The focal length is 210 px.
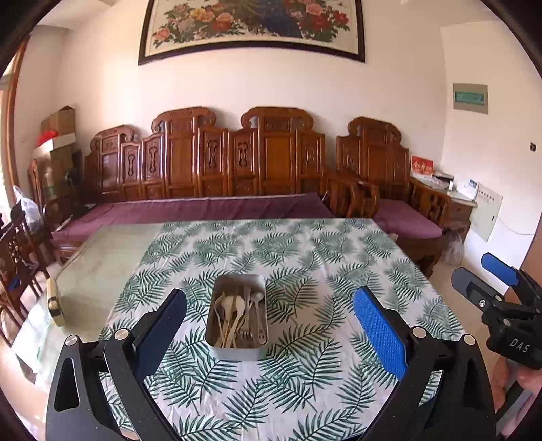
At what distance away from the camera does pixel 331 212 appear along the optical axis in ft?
4.04

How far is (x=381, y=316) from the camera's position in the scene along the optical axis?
0.270 feet

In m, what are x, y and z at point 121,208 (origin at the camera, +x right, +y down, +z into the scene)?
(-1.118, -0.171, 1.261)

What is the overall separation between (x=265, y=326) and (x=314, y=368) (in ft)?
0.47

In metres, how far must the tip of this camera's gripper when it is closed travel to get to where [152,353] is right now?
0.08

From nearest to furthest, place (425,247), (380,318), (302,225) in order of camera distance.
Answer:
(380,318), (302,225), (425,247)

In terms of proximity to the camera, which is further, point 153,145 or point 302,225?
point 153,145

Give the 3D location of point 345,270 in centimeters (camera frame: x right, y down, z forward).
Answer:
(22.9, 12.2, 60.1)

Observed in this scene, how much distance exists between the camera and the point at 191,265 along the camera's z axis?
604mm

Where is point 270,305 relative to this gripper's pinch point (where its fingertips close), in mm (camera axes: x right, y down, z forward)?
(-1, 146, 355)

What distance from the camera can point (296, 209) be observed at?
4.122 feet

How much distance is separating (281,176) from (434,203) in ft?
3.82

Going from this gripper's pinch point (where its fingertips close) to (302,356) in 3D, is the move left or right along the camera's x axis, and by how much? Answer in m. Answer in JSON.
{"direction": "right", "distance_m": 0.065}

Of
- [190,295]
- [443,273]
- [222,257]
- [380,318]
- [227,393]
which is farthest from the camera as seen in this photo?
[443,273]

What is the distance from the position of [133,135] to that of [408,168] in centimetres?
231.5

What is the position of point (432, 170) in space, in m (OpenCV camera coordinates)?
(1.485, -0.559, 1.432)

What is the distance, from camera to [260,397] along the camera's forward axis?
28.3cm

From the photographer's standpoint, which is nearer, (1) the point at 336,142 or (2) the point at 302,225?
(2) the point at 302,225

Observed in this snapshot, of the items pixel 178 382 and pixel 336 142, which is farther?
pixel 336 142

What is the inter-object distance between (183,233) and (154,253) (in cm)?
15.4

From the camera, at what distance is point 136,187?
54.29 inches

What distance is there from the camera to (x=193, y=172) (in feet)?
4.57

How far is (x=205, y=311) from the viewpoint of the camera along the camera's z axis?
458mm

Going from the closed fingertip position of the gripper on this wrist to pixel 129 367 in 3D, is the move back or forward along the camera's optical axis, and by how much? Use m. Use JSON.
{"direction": "back", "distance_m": 0.083}

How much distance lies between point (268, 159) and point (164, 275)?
110.6 centimetres

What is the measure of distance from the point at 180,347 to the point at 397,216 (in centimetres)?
134.3

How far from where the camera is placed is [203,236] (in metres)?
0.75
